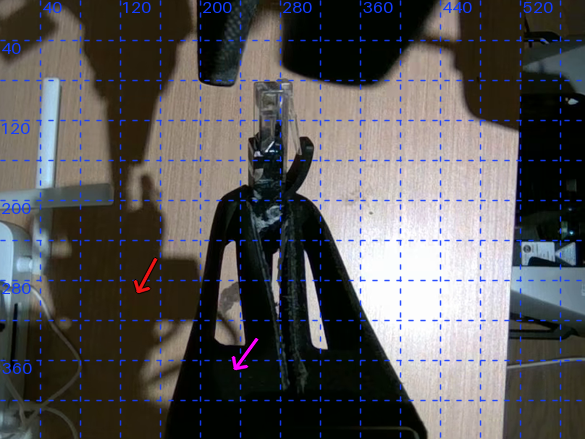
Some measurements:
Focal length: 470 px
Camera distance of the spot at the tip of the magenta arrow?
About 0.082 metres.
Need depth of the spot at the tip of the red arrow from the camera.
About 0.386 metres.
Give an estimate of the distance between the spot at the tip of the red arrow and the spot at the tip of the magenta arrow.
About 0.329 metres.
